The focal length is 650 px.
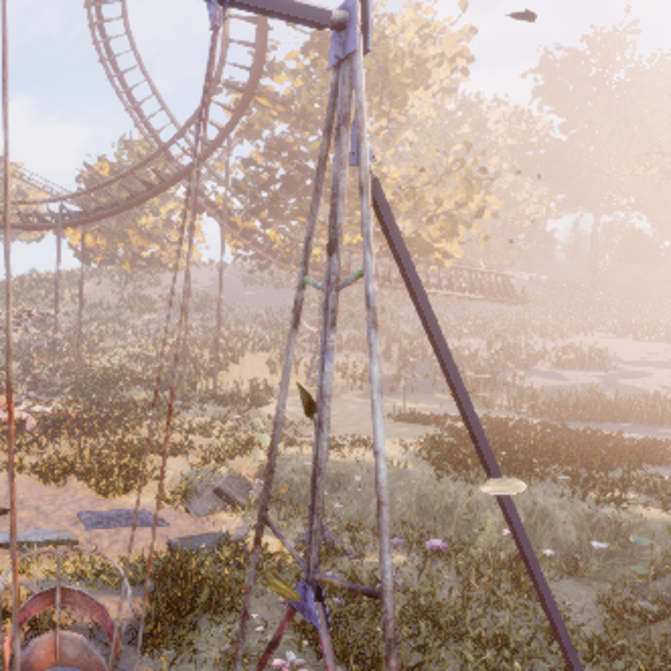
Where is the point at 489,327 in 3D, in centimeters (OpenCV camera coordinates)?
(1228, -37, 5726)

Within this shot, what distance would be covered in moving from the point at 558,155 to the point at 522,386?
52589mm

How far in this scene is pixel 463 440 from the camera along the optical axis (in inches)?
783

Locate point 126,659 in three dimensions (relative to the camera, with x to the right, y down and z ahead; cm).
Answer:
(-237, 370, 680)

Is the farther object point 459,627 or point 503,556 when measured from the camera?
point 503,556

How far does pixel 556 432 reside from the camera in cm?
2370

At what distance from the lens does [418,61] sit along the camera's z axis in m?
37.6

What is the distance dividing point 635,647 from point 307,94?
30.1 m

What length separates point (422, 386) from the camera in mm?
38760

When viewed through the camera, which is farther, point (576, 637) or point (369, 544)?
point (369, 544)

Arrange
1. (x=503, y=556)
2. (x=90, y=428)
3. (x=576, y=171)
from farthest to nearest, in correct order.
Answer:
1. (x=576, y=171)
2. (x=90, y=428)
3. (x=503, y=556)

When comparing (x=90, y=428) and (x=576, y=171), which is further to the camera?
(x=576, y=171)

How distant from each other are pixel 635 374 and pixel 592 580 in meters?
34.5

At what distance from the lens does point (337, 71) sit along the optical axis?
5.26m

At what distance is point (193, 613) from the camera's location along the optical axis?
780cm

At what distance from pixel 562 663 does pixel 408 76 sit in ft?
105

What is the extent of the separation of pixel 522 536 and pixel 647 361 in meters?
45.2

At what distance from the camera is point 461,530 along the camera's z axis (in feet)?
42.6

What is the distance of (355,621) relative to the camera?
8.28 metres

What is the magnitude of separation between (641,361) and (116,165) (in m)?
40.2

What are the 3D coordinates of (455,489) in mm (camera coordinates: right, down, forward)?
(2324, 3174, 13489)

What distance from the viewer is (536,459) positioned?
1785cm

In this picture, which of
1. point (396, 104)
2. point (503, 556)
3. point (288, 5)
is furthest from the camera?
point (396, 104)
